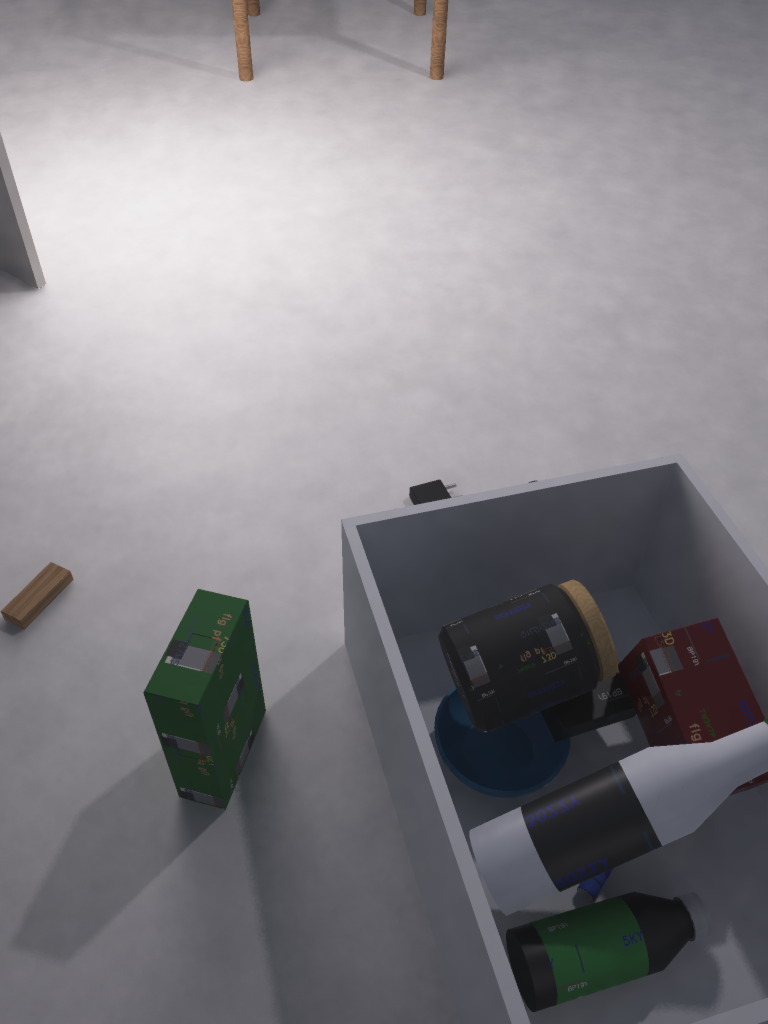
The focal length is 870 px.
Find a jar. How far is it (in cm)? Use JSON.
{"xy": [528, 654], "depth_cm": 63.8}
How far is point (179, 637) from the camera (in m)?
0.623
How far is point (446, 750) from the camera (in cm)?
71.7
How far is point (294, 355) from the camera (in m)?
1.116
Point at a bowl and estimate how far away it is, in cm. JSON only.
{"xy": [498, 752], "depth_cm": 73.2}
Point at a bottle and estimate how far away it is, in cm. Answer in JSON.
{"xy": [602, 945], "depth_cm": 58.4}
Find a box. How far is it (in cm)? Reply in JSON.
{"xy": [690, 688], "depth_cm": 63.4}
